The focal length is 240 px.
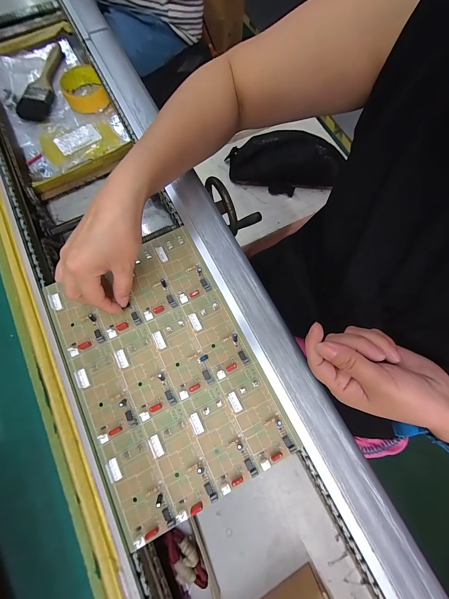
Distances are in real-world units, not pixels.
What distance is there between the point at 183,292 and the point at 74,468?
0.668 ft

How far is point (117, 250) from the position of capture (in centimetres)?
22.7

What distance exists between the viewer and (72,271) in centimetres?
21.7

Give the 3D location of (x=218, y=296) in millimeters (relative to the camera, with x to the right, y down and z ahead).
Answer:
(-7, -4, 297)

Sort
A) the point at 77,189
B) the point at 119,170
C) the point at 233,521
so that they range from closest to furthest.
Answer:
the point at 119,170 < the point at 233,521 < the point at 77,189

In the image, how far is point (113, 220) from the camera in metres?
0.214

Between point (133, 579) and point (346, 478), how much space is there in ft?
0.705

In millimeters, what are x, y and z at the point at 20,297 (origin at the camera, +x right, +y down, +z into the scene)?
(-229, -2, 274)

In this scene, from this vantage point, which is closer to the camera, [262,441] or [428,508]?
[262,441]

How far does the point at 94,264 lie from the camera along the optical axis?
22.1 centimetres

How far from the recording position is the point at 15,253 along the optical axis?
0.296 meters

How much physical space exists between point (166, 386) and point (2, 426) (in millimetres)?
164

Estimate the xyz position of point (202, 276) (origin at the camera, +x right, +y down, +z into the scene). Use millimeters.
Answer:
(-28, -28, 303)

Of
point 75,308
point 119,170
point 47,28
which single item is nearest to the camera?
point 119,170

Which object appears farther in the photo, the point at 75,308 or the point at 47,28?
the point at 47,28

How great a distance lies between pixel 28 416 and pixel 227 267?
0.859ft

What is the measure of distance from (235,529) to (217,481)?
0.467ft

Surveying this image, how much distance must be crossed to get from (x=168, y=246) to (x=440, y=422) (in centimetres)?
31.6

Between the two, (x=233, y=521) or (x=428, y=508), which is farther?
(x=428, y=508)

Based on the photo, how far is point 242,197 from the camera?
24.01 inches

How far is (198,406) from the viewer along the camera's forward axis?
0.856ft

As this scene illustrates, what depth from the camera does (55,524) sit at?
0.745 ft

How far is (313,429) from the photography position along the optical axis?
245 mm
